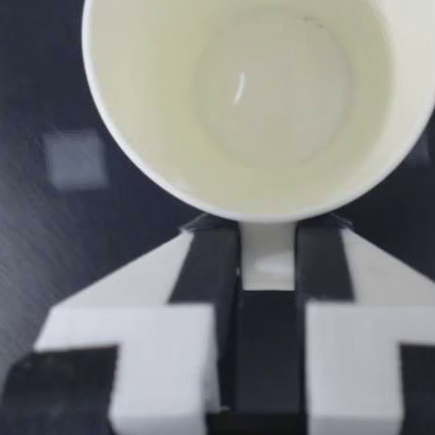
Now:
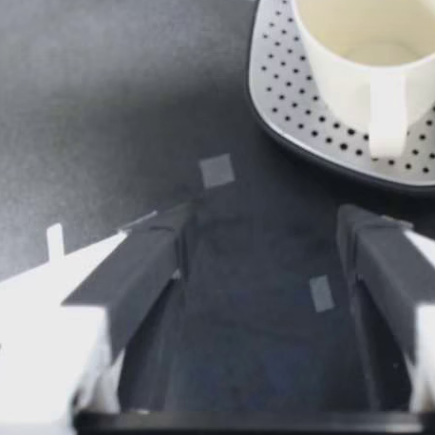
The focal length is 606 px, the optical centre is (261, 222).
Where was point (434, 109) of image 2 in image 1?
out of view
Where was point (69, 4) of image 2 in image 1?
out of view
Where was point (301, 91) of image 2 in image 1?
out of view
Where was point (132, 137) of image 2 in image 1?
out of view
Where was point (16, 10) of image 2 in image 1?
out of view
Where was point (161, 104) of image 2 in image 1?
out of view
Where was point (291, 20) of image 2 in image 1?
out of view
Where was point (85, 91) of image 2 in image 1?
out of view
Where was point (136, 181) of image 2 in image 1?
out of view
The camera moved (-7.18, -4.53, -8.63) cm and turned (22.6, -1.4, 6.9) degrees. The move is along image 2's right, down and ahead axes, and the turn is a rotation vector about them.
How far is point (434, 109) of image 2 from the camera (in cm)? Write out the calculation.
Same point in image 1: out of view, so can't triangulate
Estimated depth ≈ 33.9 cm
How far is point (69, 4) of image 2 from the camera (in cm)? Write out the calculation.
Same point in image 1: out of view, so can't triangulate
Estimated depth ≈ 43.3 cm
